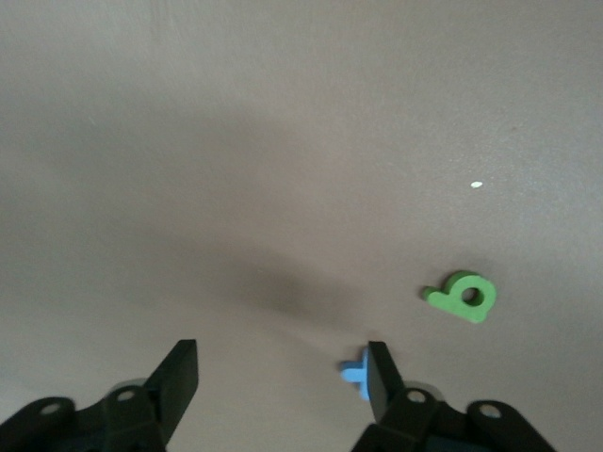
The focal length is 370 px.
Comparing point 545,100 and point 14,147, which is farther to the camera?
point 14,147

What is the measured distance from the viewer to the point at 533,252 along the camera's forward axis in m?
0.186

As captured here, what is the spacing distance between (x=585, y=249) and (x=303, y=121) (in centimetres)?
15.7

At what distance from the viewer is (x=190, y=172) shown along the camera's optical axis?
0.189 m

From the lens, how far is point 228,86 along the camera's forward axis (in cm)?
17.9

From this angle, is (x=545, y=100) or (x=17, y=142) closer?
(x=545, y=100)

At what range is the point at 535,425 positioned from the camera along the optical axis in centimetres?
20.7

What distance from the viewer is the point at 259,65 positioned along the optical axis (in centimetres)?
17.6

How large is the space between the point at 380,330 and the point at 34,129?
0.699 ft

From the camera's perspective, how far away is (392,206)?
186 millimetres

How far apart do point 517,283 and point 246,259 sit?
0.144 meters

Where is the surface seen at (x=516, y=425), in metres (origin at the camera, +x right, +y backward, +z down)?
(0.056, -0.096, 0.052)

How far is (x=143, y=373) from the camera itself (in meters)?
0.216

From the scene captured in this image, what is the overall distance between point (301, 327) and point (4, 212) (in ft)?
0.579

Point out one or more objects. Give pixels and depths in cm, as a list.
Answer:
- blue x-shaped letter (355, 370): 19.8 cm

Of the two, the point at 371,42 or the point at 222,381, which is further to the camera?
the point at 222,381

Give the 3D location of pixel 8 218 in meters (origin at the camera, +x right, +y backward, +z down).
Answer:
(-0.164, -0.201, -0.006)

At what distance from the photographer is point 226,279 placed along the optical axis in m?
0.201
